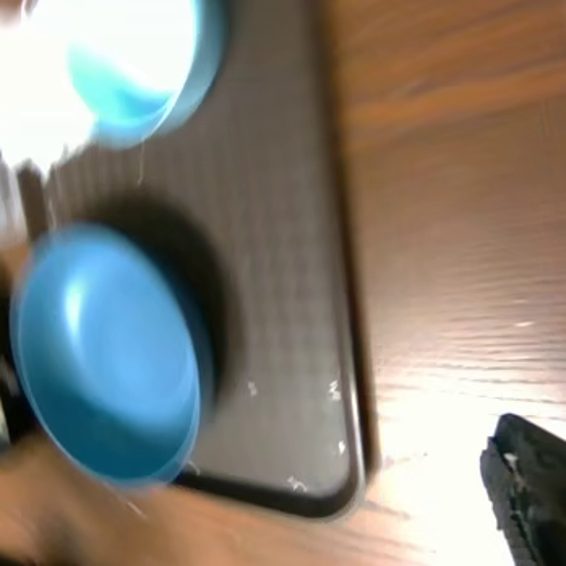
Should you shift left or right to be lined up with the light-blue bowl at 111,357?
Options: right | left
left
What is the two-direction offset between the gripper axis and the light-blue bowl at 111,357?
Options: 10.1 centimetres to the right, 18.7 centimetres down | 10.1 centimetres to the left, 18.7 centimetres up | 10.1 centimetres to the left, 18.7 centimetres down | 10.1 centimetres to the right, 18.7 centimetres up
10.1 centimetres to the left, 18.7 centimetres down
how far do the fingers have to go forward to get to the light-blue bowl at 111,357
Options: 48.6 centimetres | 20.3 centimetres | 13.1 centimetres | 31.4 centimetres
31.4 centimetres
